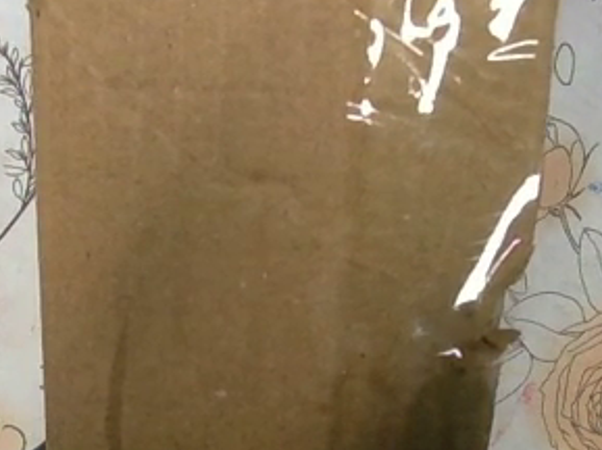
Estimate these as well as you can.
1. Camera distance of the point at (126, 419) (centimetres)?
8.3 centimetres.
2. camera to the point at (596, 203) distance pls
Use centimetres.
18.1 centimetres.
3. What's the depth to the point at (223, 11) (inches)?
3.2 inches.
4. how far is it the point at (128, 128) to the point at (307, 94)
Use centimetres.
1.8 centimetres.
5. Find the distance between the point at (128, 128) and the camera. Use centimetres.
8.1 centimetres.
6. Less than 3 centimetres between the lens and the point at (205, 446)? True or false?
False.
